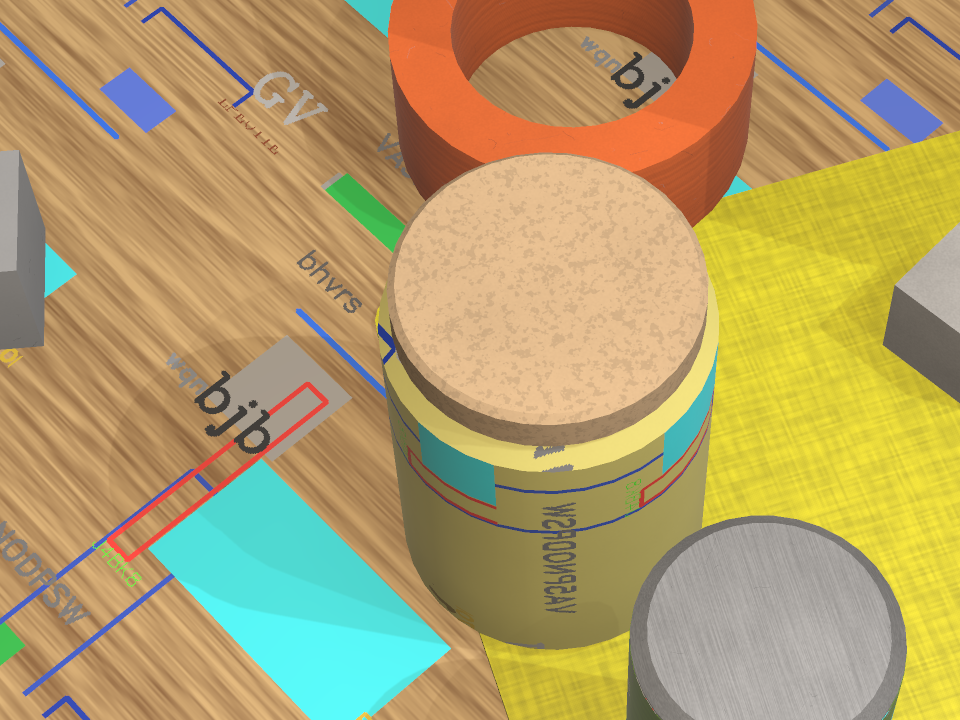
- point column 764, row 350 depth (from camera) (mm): 777
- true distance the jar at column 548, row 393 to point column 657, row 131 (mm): 169
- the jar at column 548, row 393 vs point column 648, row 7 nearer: jar at column 548, row 393
